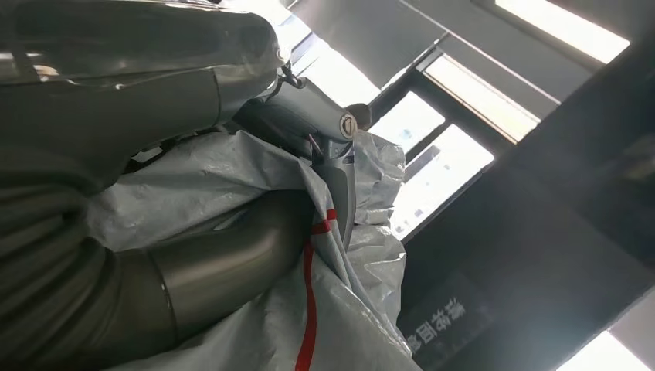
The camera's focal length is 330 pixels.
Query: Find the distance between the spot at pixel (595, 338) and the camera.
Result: about 9.6 inches
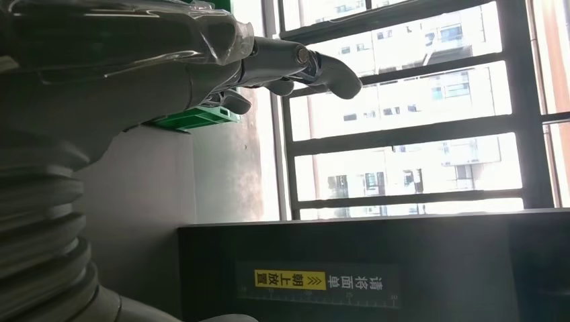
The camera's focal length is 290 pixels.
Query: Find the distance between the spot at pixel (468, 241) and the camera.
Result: about 11.5 inches
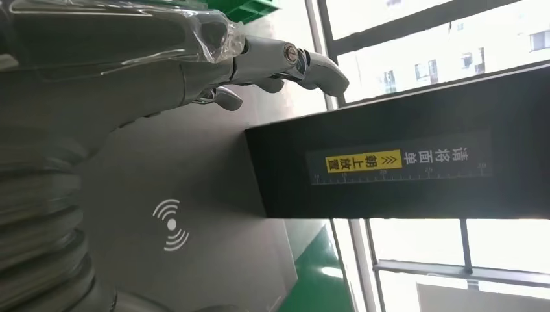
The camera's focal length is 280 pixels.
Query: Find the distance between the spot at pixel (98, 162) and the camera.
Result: about 8.9 inches
